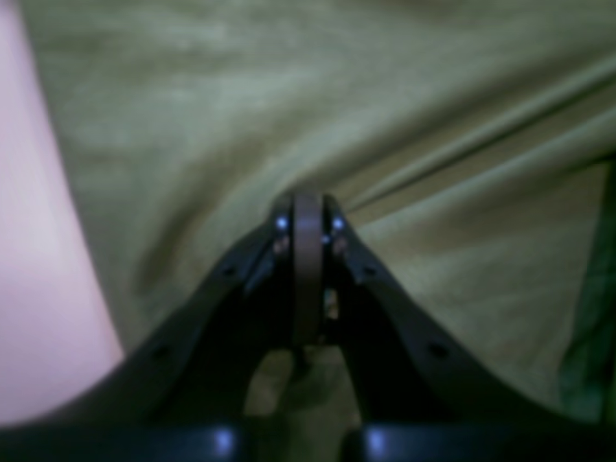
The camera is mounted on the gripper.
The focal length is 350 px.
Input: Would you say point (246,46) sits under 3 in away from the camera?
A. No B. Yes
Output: A.
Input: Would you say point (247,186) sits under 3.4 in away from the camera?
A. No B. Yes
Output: A.
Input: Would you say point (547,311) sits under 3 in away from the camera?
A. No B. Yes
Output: A.
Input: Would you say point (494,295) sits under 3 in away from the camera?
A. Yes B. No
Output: B.
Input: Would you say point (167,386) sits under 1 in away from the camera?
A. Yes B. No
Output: B.
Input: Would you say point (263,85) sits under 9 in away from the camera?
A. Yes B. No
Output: A.
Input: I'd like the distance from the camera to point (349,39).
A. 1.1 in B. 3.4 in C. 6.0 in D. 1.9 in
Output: C.
